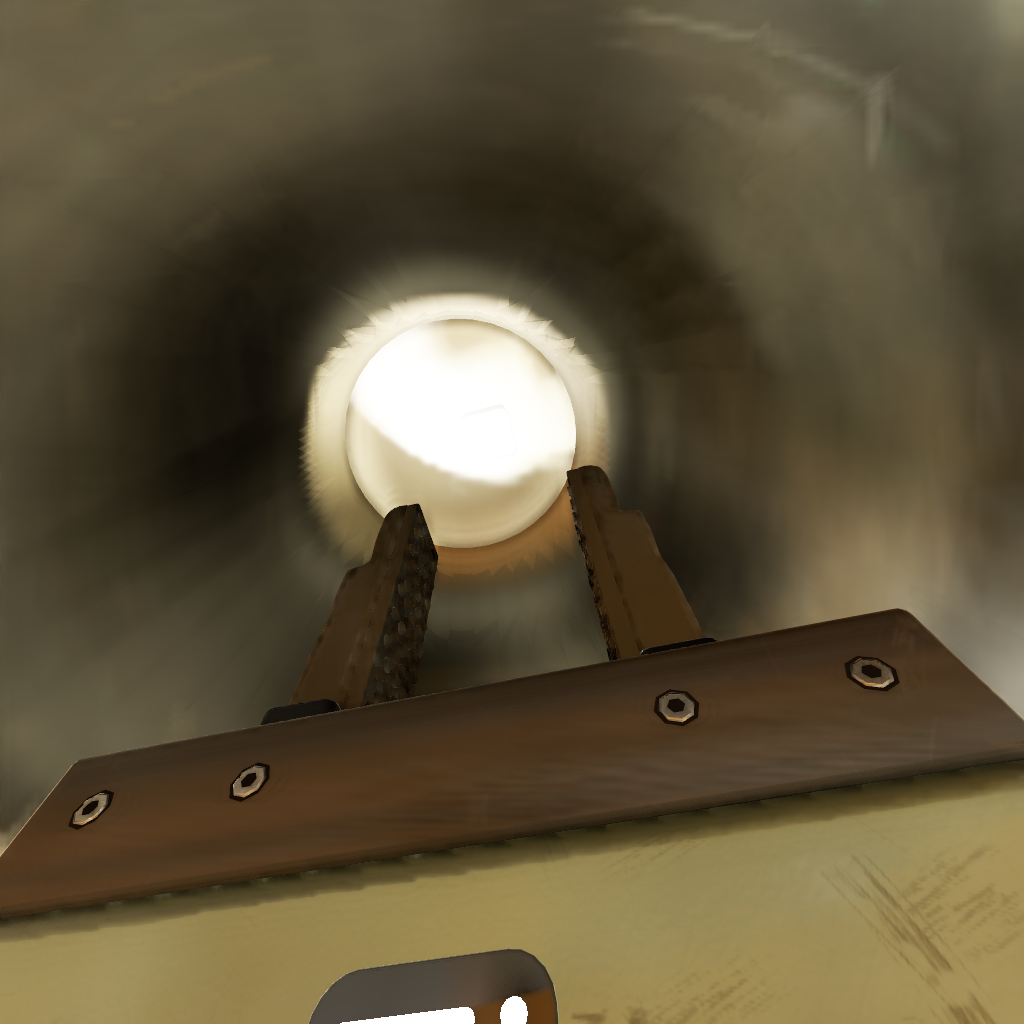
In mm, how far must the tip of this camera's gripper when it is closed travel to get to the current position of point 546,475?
178

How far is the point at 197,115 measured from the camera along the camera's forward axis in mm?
81

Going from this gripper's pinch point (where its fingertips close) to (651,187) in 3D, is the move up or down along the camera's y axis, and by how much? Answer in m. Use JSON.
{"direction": "up", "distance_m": 0.067}

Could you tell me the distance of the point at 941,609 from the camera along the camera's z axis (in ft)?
0.342

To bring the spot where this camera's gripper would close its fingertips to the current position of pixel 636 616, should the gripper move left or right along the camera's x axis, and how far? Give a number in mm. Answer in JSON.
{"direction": "right", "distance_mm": 25}

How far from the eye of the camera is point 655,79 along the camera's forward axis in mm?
77

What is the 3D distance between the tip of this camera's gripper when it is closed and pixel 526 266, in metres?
0.091

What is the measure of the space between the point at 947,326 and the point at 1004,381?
0.012 m

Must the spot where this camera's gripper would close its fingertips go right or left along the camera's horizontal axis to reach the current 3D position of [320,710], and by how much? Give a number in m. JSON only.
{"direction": "left", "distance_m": 0.027}

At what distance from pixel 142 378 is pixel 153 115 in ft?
0.234

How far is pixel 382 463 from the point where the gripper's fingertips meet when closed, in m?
0.183

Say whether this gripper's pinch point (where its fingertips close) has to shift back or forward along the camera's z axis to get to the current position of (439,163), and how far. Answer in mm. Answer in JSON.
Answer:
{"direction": "back", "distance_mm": 39}

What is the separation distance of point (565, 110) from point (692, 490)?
134 millimetres

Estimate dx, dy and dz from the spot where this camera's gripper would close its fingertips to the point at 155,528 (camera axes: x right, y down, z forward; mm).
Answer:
(-102, 4, 0)

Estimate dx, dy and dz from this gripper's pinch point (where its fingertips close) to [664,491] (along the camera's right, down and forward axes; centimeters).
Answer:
(6.7, -0.9, 6.1)

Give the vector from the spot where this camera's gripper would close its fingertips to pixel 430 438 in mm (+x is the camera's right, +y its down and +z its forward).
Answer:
(-46, -46, 161)

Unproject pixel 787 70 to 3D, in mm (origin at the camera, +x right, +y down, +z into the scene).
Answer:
(36, -57, 67)

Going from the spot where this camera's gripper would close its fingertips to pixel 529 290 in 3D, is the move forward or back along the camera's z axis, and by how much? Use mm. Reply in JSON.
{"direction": "forward", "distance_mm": 54}

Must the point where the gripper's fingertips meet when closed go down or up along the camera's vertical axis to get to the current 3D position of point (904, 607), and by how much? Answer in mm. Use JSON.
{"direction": "down", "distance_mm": 20}

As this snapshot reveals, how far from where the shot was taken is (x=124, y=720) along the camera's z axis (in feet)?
0.433
